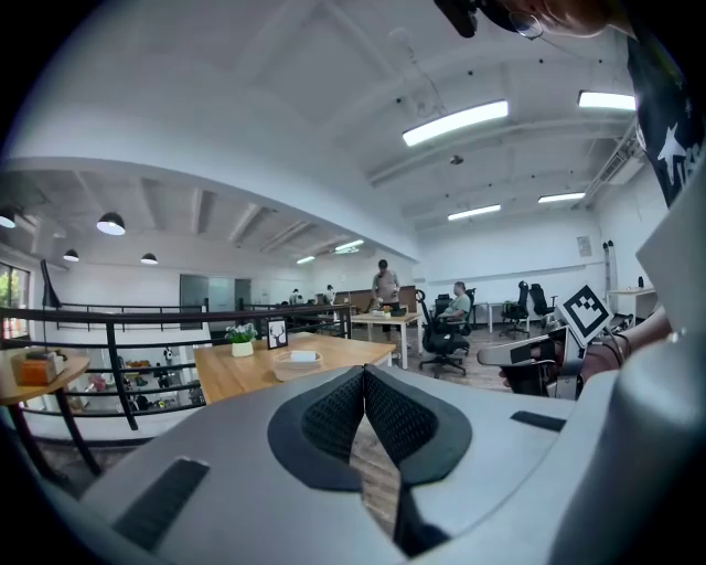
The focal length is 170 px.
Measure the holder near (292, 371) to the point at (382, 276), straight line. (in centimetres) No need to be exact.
~306 cm
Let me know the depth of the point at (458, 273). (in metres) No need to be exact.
~4.59 m
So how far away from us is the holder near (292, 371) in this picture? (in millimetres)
~592 mm
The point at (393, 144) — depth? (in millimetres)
~2403 mm
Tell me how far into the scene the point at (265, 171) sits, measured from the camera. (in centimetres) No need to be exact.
~151 cm
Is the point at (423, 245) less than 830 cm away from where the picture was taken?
Yes
